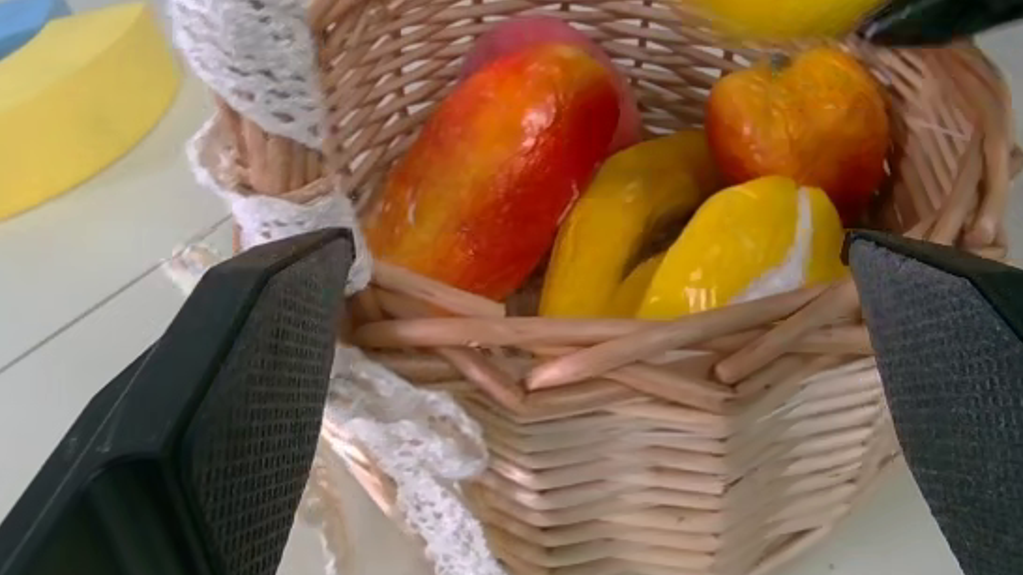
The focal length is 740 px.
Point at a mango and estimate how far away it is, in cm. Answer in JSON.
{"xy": [497, 167], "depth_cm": 20.8}
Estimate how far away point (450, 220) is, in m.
0.207
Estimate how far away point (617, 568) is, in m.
0.164
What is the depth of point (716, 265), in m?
0.180
